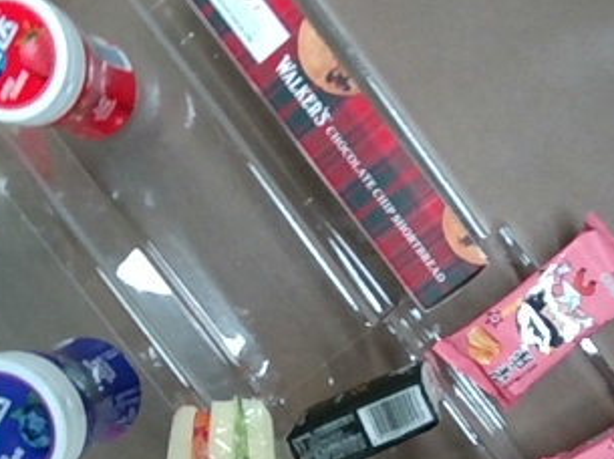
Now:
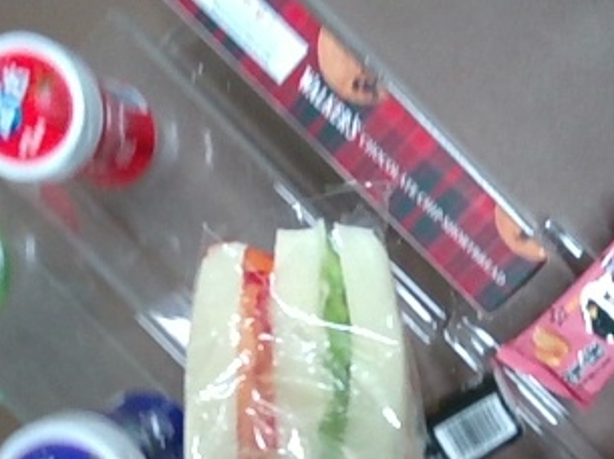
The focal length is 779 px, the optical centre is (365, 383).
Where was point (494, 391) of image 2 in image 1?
[417, 381]
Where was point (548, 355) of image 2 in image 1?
[480, 353]
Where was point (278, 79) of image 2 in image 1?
[258, 60]
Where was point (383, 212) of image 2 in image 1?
[340, 200]
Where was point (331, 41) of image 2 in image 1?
[312, 32]
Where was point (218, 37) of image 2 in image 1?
[205, 12]
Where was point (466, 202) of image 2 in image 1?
[417, 202]
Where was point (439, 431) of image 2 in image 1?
[362, 412]
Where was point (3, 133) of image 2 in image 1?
out of view
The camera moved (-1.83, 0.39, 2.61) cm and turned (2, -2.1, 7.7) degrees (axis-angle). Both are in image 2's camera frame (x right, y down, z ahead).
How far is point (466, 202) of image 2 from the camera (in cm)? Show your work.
In image 1: (417, 202)
Lens distortion: small
Without the rotation = (417, 202) rotated by (-2, 2.1, -7.7) degrees = (422, 223)
Disparity in x = 422 − 466 = -44 px
Pixels from centre = 422 − 365 = 57 px
Depth = (focal length × move right − pixels from centre × move ahead) / disparity = (779 × (-1.83) − 57 × 2.61) / (-44) = (-1425.57 − 148.77) / (-44) = -1574.34 / (-44) = 35.8 cm
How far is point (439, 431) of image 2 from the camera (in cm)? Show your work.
In image 1: (362, 412)
Lens distortion: small
Without the rotation = (362, 412) rotated by (-2, 2.1, -7.7) degrees = (396, 437)
Disparity in x = 396 − 439 = -43 px
Pixels from centre = 396 − 365 = 31 px
Depth = (focal length × move right − pixels from centre × move ahead) / disparity = (779 × (-1.83) − 31 × 2.61) / (-43) = (-1425.57 − 80.91) / (-43) = -1506.48 / (-43) = 35.0 cm
